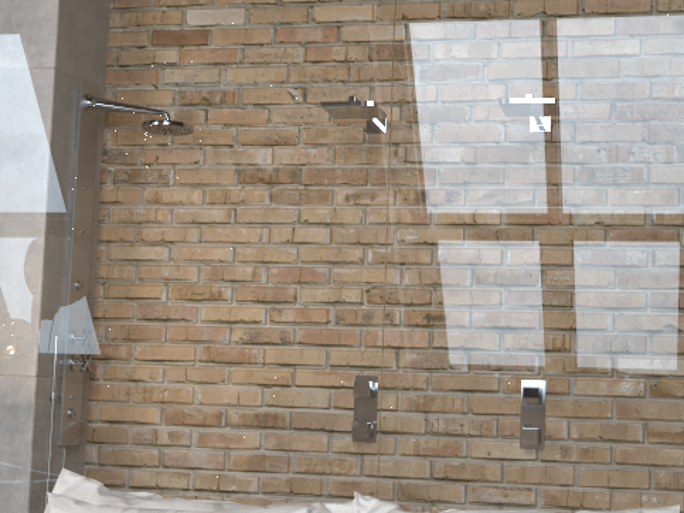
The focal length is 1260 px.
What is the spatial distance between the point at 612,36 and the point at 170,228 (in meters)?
1.42

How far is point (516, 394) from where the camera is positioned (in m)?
3.50

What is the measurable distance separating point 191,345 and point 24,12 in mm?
1201

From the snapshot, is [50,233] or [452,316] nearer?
[452,316]

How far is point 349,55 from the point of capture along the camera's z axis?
12.3ft

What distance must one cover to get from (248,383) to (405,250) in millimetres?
607

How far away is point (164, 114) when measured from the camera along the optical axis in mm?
3875

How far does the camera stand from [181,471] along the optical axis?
146 inches

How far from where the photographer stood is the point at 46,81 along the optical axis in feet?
13.1

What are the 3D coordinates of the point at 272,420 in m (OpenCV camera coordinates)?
(-0.20, 0.48, 3.67)

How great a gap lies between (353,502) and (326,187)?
935 millimetres

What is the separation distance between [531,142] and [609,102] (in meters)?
0.25

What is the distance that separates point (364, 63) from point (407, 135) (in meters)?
0.26

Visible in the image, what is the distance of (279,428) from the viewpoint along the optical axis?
3.66m

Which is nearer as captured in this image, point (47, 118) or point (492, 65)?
point (492, 65)

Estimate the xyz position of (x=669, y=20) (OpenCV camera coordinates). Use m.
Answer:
(0.92, -0.67, 3.53)

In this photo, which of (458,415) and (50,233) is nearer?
(458,415)

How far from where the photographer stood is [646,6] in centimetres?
355

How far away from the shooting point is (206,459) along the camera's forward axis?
370 cm

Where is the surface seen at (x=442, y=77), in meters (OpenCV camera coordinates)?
(0.29, -0.52, 3.67)

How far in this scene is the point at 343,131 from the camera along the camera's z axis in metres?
3.73
